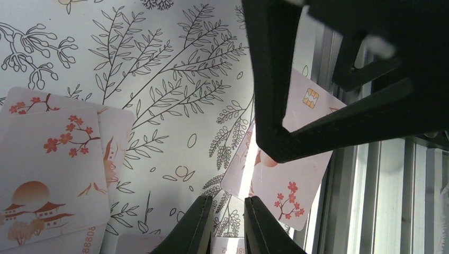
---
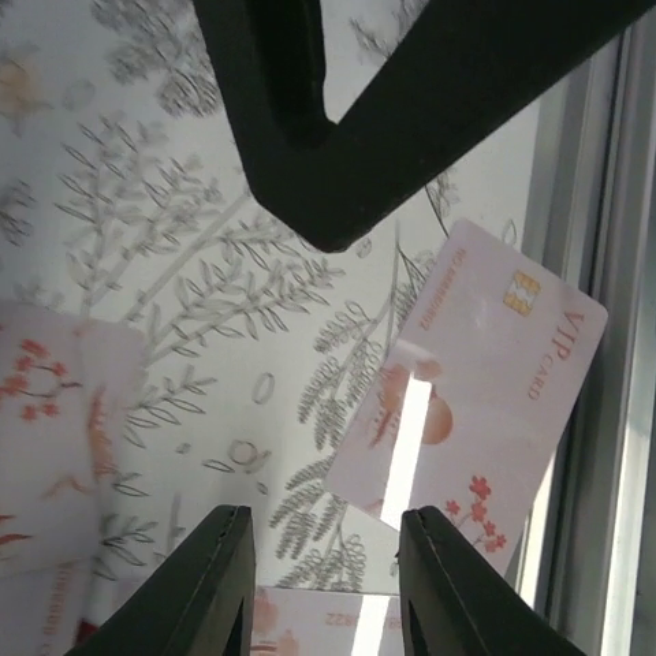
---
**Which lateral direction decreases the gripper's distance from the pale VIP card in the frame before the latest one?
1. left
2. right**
1

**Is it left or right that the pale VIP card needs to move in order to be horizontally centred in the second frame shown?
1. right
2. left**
2

